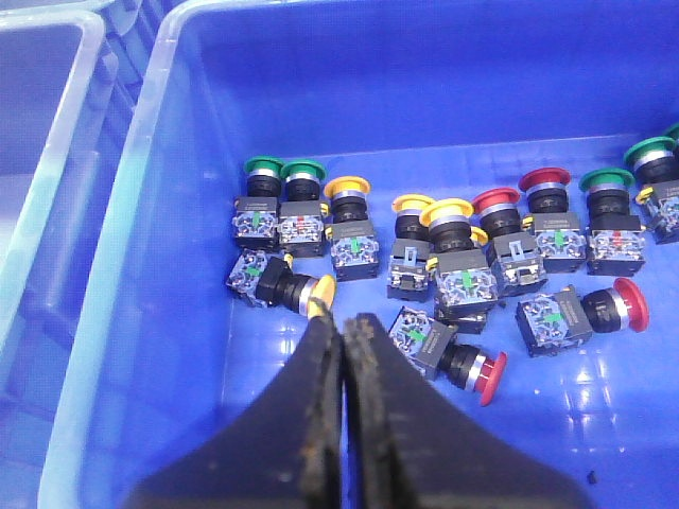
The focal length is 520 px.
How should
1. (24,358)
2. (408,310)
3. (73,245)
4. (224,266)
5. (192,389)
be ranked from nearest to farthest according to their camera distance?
(24,358) < (73,245) < (192,389) < (408,310) < (224,266)

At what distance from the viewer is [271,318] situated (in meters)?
0.394

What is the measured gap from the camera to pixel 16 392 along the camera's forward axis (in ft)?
0.820

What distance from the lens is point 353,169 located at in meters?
0.463

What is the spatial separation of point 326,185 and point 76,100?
0.204 m

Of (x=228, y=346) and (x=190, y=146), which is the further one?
(x=228, y=346)

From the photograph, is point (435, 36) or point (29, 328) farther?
point (435, 36)

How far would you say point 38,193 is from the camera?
28.2cm

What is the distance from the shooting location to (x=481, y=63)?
15.06 inches

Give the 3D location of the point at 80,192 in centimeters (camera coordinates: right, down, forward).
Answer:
(-15.1, -2.2, 30.4)

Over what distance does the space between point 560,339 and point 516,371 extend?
1.51 inches

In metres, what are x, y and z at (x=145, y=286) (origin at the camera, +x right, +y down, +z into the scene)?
(-0.102, 0.029, 0.274)

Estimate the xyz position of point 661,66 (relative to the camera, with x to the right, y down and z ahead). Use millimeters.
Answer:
(237, -122, 387)

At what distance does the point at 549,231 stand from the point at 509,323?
0.074 meters

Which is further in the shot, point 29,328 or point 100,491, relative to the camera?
point 29,328

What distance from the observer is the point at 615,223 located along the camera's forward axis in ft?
1.255

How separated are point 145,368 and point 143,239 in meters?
0.067

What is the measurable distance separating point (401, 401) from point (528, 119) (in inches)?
15.91

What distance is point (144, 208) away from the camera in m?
0.280

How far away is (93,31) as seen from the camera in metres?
0.349

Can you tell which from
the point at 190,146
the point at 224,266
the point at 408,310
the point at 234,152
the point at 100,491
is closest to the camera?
the point at 100,491

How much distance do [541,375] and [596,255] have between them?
3.76 inches

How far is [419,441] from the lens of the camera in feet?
0.213
